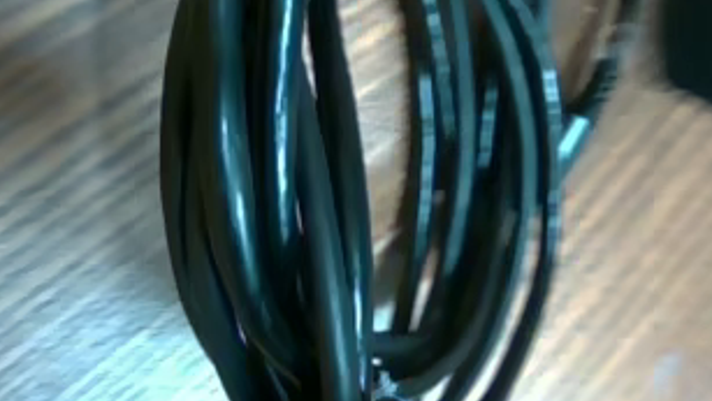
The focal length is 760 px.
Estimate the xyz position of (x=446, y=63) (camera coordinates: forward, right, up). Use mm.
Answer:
(157, 19, 29)

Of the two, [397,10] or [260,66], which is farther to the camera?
[397,10]

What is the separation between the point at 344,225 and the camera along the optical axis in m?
0.092

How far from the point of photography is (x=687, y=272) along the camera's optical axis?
0.747ft

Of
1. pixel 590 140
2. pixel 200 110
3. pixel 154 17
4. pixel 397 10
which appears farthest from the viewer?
pixel 590 140

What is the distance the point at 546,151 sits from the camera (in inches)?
6.44

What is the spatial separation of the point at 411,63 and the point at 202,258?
83mm

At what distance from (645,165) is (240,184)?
6.03 inches

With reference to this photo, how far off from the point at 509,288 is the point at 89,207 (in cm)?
9.0

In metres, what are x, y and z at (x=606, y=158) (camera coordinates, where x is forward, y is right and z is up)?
(0.198, 0.066, 0.011)

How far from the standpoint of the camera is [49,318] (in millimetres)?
140

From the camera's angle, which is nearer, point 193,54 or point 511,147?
point 193,54

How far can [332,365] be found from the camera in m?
0.086

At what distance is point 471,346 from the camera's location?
16.7 cm

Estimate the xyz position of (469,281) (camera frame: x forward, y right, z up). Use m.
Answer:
(0.168, 0.025, -0.018)

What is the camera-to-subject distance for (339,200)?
0.093 metres

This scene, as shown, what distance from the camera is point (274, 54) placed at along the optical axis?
8.4cm

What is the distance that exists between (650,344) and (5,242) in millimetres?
182

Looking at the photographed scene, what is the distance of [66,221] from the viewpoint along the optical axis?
13.7 cm

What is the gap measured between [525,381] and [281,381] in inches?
4.97

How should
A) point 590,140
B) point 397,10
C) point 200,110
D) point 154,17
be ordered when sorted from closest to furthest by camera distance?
point 200,110 < point 154,17 < point 397,10 < point 590,140

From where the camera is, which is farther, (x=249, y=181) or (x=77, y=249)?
(x=77, y=249)

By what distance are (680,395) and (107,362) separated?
0.597 ft
